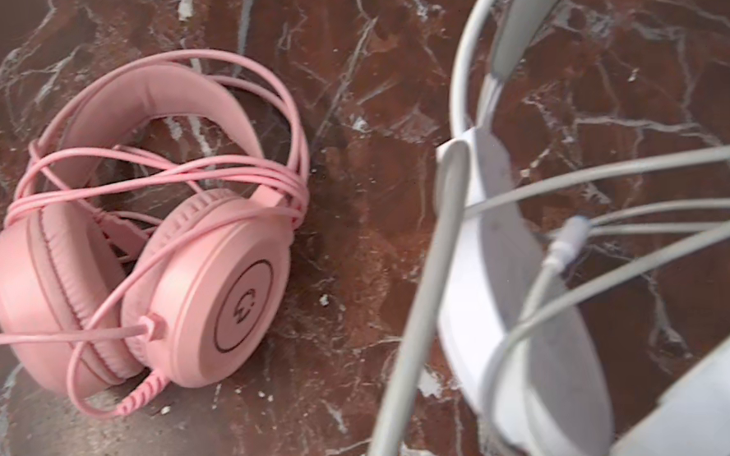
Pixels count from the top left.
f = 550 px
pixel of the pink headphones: (x=181, y=285)
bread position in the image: no bread visible
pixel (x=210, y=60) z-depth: 43 cm
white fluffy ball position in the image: not in view
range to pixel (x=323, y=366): 35 cm
